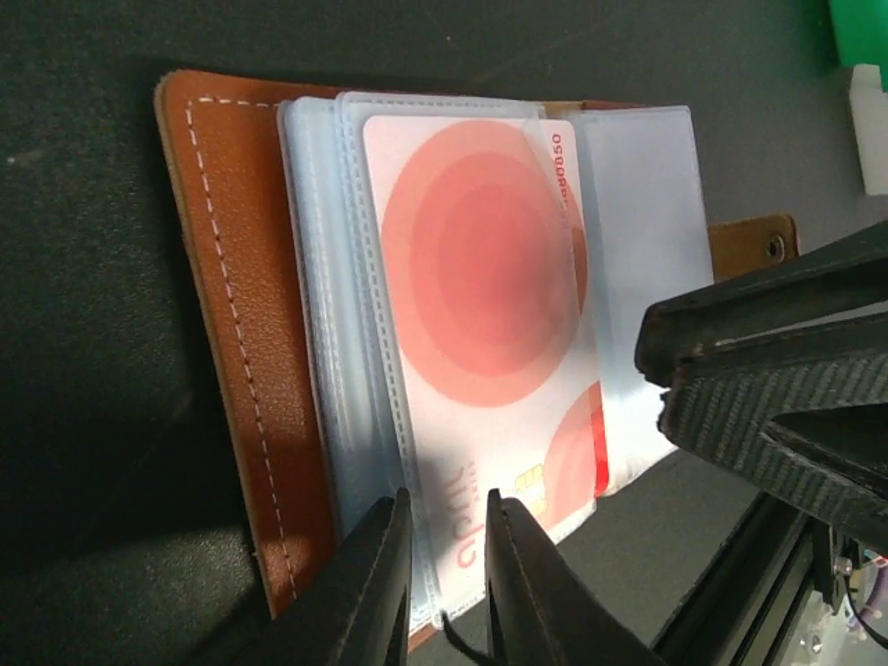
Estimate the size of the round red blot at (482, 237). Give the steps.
Physical span ~ 5.4 cm
Opposite edges: (464, 122), (508, 402)
Span in pixels = sqrt((508 - 464)**2 + (402 - 122)**2) = 283 px
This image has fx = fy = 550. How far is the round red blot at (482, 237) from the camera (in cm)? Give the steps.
Distance from the camera = focal length * physical span / span in pixels = 550 * 5.4 / 283 = 10.5 cm
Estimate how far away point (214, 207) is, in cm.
7.7
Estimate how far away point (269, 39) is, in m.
0.088
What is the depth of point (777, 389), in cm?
8.4
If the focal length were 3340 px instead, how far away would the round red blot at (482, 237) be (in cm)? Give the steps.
Distance from the camera = focal length * physical span / span in pixels = 3340 * 5.4 / 283 = 63.7 cm
